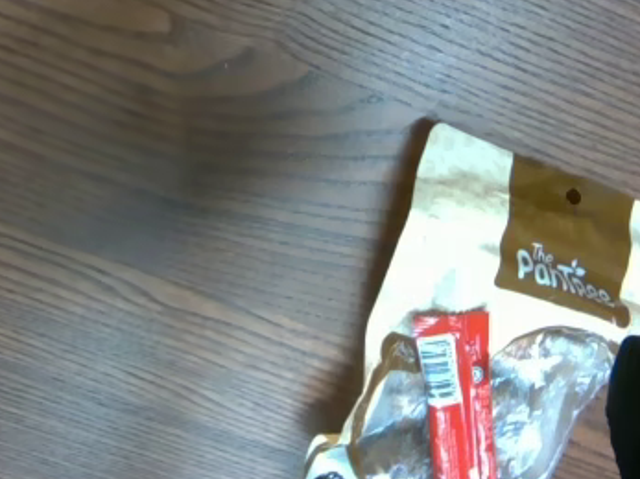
<question>After going 0.2 meters forward, am I still short of the packet at pixel (x=533, y=247)? True or false?</question>
<answer>false</answer>
<question>Does the packet at pixel (x=533, y=247) lie on the left-hand or right-hand side of the gripper?</question>
<answer>right</answer>
